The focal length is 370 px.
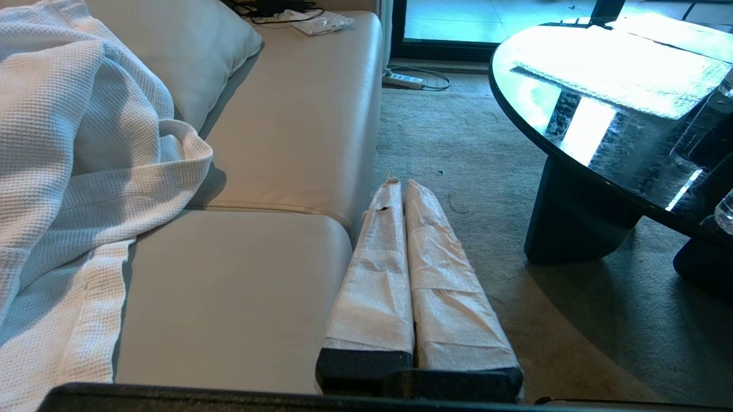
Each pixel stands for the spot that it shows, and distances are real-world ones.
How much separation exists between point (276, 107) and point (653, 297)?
0.942m

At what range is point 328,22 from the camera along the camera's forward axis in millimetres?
865

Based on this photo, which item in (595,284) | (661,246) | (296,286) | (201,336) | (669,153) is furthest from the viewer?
(661,246)

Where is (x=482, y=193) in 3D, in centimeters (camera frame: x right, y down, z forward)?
(35.9, -6.1, 113.4)

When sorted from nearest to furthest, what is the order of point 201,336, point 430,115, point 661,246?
1. point 201,336
2. point 661,246
3. point 430,115

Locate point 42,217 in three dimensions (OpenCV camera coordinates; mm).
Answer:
(-291, 3, 336)

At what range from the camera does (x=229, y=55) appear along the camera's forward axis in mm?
638

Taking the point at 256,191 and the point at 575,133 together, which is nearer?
the point at 256,191

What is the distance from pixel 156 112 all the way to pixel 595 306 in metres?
0.948

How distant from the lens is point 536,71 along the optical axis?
740 mm

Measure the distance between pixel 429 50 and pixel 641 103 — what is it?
136.3 centimetres

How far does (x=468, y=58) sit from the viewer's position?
183.1cm

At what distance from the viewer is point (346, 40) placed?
2.735 feet

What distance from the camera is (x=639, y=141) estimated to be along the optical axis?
0.566m

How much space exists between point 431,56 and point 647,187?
5.162 feet

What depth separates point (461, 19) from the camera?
2.029 m

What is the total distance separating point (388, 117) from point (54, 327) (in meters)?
1.297

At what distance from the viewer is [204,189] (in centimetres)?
49.6

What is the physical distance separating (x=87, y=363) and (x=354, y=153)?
40.4cm

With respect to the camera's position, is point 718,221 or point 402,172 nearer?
point 718,221

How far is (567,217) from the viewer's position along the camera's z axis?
81.5cm

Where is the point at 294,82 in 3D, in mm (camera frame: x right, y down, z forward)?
(-129, -242, 682)

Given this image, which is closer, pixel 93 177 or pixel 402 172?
pixel 93 177
